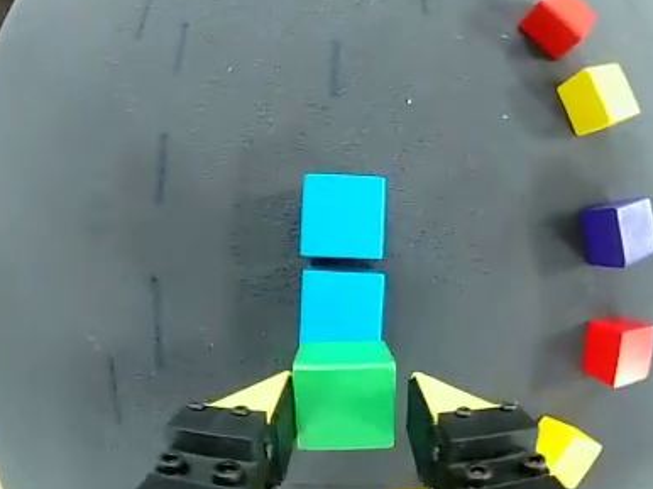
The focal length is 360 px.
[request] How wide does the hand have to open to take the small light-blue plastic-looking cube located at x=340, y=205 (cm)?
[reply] Just about 3.0 centimeters.
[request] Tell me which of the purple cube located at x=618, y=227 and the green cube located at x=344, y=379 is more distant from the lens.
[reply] The purple cube, by depth.
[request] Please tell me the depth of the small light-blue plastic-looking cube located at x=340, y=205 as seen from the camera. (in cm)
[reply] Maybe 12.7 centimeters.
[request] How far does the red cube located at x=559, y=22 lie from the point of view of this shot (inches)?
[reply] The camera is 5.4 inches from the red cube located at x=559, y=22.
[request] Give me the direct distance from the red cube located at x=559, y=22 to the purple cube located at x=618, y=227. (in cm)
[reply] Somewhere around 10.9 centimeters.
